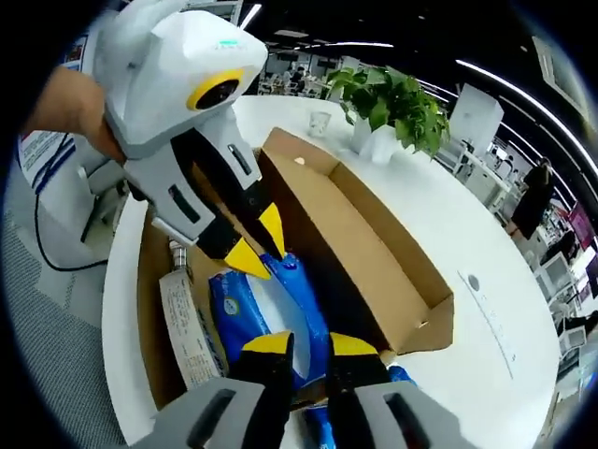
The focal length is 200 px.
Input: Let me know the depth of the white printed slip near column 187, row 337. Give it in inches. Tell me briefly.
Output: Roughly 4.3 inches from the viewpoint.
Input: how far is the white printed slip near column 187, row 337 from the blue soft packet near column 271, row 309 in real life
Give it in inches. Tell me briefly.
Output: Around 2.7 inches.
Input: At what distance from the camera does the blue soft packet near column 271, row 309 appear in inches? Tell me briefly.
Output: Somewhere near 5.6 inches.
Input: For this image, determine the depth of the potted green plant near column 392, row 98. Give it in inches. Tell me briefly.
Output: 14.1 inches or so.
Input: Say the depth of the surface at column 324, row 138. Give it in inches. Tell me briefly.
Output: Somewhere near 23.5 inches.
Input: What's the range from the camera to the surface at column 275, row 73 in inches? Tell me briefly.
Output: Looks like 153.5 inches.
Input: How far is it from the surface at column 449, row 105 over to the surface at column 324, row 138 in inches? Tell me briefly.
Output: Looks like 221.8 inches.
